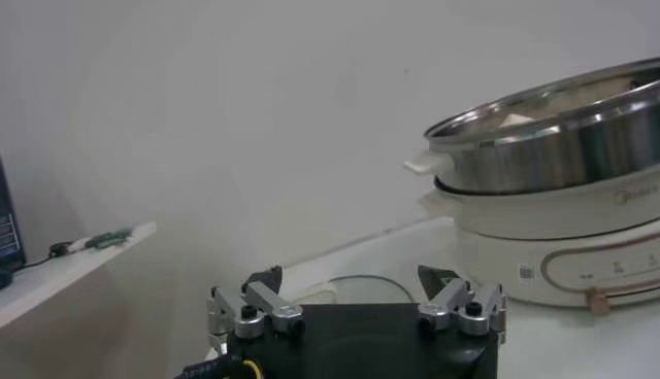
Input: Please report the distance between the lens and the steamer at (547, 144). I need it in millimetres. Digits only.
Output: 319
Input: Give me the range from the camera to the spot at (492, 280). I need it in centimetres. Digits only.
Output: 42.3
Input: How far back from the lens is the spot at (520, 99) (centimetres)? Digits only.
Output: 54.7
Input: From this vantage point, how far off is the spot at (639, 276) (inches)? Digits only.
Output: 13.0
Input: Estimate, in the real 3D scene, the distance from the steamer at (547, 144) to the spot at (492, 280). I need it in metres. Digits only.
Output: 0.188
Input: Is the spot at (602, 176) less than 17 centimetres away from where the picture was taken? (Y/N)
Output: N
